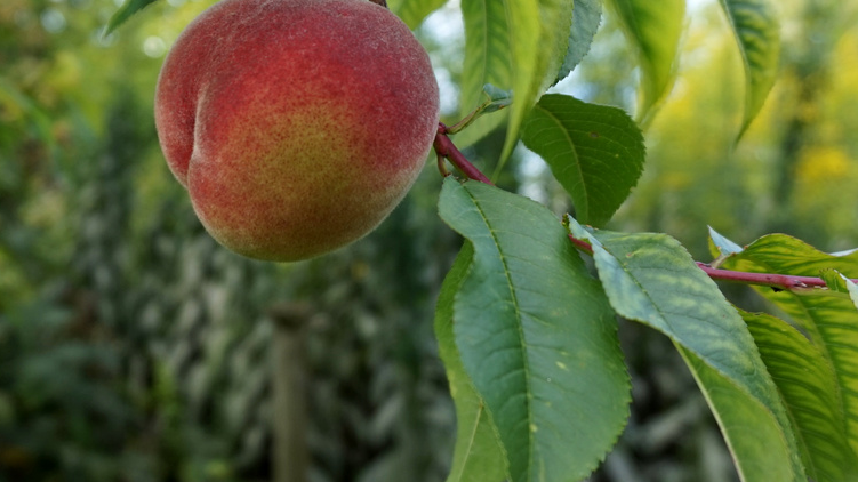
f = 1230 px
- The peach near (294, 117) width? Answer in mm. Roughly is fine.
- That'd be about 70 millimeters.
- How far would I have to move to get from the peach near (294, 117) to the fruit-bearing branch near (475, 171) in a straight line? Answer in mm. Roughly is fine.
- 49 millimeters or so.
